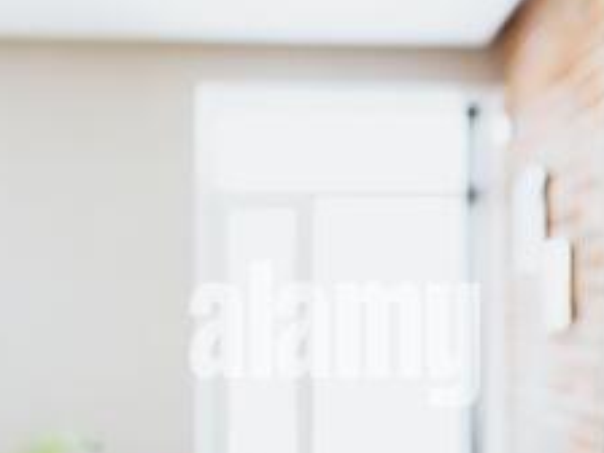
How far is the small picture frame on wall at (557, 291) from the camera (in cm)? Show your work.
Edges: (557, 236), (558, 334)
True span ≈ 29.9 cm
Span in pixels = sqrt((558 - 557)^2 + (334 - 236)^2) = 98 px
Focal length ≈ 1160 px
Distance = focal length * true span / span in pixels = 1160 * 29.9 / 98 = 353.9 cm
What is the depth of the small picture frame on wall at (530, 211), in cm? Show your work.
Edges: (531, 164), (529, 272)
True span ≈ 36.3 cm
Span in pixels = sqrt((531 - 529)^2 + (272 - 164)^2) = 108 px
Distance = focal length * true span / span in pixels = 1160 * 36.3 / 108 = 389.9 cm
